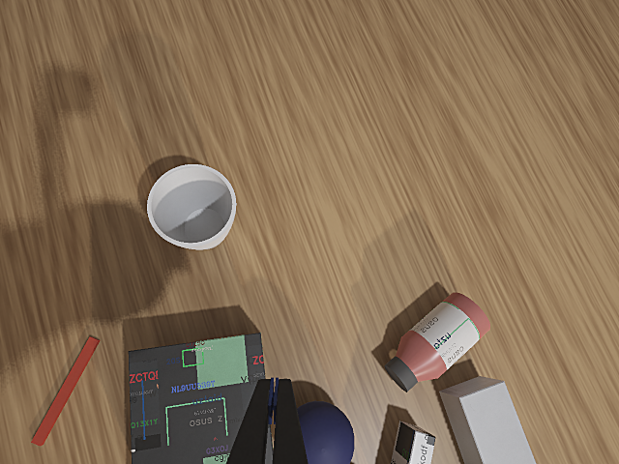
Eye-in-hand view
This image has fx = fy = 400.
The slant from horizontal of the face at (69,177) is 0°.
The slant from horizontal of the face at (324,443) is 9°.
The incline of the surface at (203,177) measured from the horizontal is 82°.
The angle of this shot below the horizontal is 74°.
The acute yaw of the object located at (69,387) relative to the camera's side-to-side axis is 67°.
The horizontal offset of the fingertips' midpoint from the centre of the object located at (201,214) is 5.6 inches.
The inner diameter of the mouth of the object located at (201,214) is 2.6 inches.
